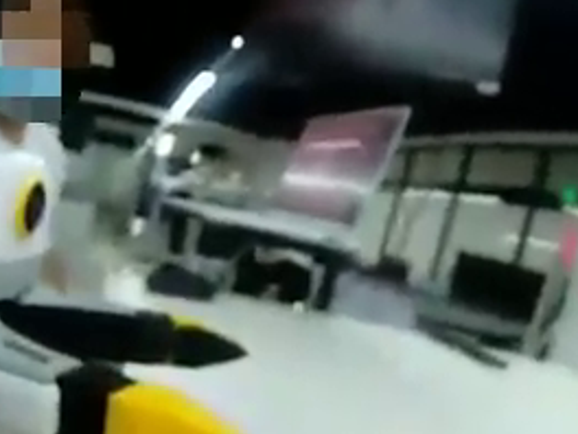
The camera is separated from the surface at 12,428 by 13.3 cm.
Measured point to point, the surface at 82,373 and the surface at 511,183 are 455.1 cm apart.
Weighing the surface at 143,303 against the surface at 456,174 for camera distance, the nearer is the surface at 143,303.
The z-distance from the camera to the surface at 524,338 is 261.7 cm.
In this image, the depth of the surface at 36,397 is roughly 13.4 cm.
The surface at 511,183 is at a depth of 412.1 cm.
